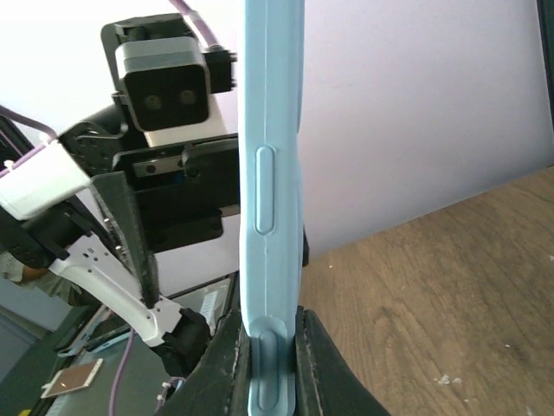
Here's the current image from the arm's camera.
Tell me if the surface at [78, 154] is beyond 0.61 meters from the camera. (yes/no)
No.
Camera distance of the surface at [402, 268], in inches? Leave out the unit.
24.1
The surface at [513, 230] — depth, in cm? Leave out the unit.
56.2
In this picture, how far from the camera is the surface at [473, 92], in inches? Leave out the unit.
25.4
